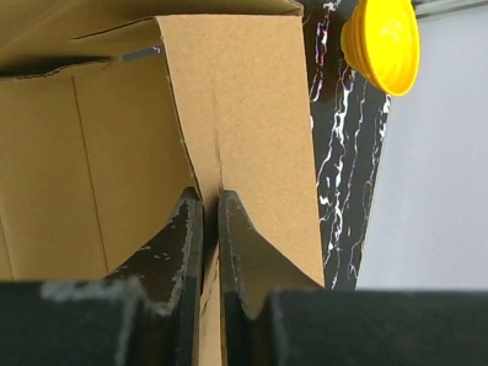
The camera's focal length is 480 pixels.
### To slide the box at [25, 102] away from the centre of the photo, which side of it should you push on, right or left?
right

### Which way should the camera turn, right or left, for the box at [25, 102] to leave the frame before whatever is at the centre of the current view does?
right

